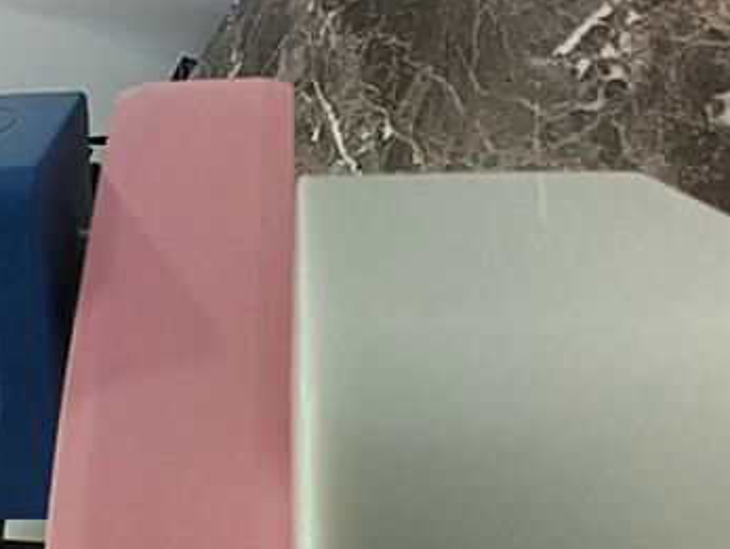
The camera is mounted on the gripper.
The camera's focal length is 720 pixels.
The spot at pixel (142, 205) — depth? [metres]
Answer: Around 0.100 m.
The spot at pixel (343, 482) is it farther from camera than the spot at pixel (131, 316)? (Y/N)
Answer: N.
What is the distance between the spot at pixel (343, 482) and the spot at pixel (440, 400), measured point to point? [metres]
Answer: Around 0.009 m.
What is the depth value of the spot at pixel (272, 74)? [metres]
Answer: Around 0.456 m.
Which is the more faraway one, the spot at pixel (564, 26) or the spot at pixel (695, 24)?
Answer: The spot at pixel (564, 26).
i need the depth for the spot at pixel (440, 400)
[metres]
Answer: Around 0.051 m.
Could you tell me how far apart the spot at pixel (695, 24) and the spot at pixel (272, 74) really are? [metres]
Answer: Around 0.319 m.
